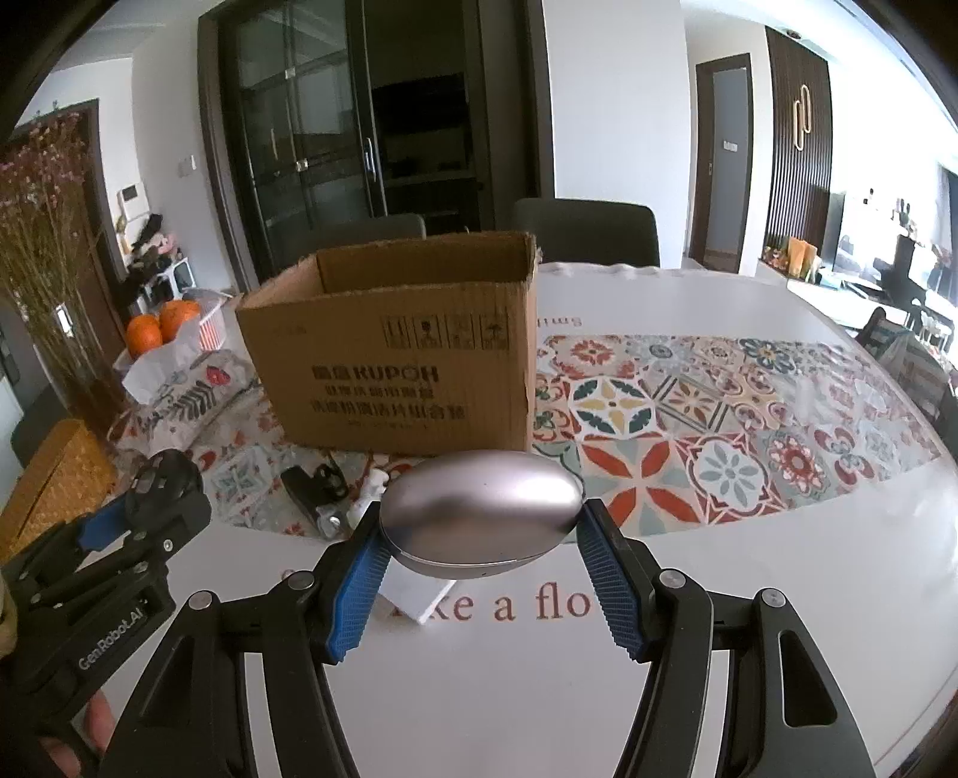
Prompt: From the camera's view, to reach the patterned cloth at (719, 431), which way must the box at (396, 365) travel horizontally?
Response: Right.

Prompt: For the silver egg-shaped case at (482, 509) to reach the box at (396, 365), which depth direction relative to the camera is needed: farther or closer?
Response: Farther.

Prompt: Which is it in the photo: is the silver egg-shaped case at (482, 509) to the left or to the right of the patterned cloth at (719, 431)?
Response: Left.

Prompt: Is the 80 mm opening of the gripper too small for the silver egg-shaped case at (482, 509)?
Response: No.

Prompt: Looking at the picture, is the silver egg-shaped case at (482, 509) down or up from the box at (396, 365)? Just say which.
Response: Down.

